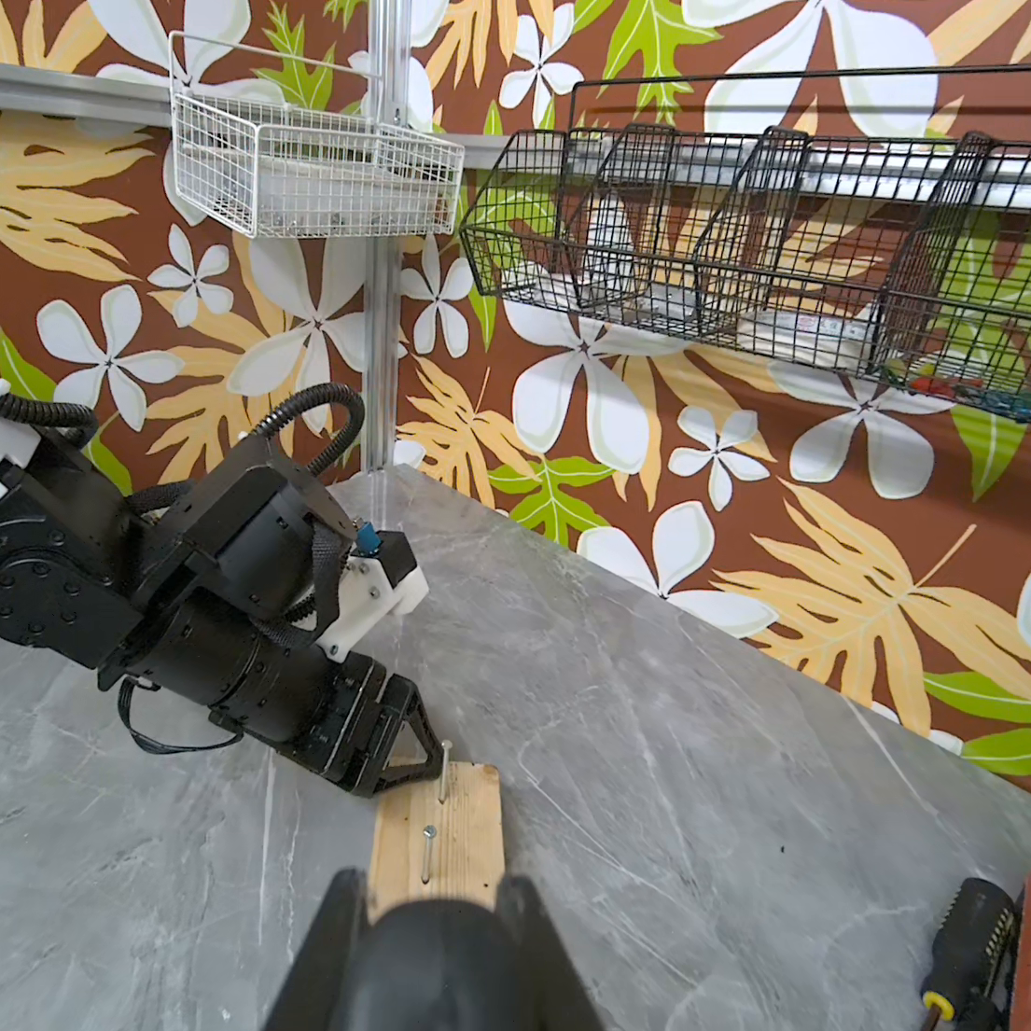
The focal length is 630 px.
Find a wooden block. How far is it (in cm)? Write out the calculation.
Location: (467, 820)
Edge pixels: (373, 843), (501, 835)
Size in the image = √((501 − 373)² + (843 − 835)²) = 128 px
True size ≈ 7.7 cm
Distance = focal length × true size / size in the image = 630 × 7.7 / 128 = 37.9 cm
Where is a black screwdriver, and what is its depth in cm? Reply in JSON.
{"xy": [971, 940], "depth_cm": 36.0}
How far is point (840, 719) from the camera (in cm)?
54.4
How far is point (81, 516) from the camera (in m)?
0.273
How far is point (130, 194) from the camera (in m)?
0.626
